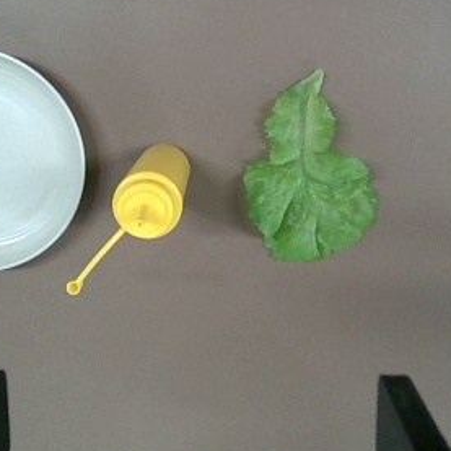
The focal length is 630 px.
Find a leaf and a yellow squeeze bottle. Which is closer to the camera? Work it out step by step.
Leaf: at (310, 194), depth ≈ 56.1 cm
Yellow squeeze bottle: at (150, 194), depth ≈ 42.1 cm
Comparison: 42.1 < 56.1
Answer: yellow squeeze bottle
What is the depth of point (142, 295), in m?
0.591
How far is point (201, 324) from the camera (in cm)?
59.7
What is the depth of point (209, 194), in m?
0.575
